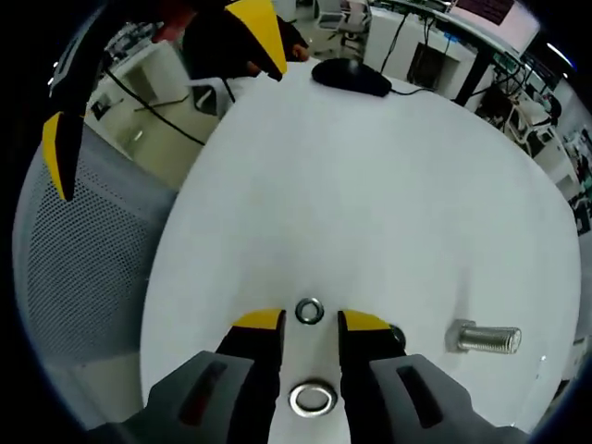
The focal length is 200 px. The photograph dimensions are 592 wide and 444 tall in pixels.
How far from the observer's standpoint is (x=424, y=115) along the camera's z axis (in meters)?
0.193

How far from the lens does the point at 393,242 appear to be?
136mm

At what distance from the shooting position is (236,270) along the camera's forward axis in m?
0.132

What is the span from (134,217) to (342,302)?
0.188m

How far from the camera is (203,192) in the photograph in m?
0.155

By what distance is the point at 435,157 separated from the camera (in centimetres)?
16.6

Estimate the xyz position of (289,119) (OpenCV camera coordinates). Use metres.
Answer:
(-0.014, -0.111, 0.184)

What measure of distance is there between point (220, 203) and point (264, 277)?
0.071 meters

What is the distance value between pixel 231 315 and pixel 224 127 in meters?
0.187

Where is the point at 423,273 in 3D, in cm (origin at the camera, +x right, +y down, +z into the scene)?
(9.2, 3.7, 12.7)

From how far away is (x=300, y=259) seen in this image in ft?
0.440

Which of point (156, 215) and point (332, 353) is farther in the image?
point (156, 215)

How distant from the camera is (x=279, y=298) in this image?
0.125 metres

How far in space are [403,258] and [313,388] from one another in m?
0.115

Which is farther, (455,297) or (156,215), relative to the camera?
(156,215)

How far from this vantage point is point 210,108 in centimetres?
72.6

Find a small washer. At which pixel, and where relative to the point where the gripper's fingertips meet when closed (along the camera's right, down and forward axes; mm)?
(309, 311), offset (0, -5, -4)

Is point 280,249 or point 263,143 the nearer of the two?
point 280,249
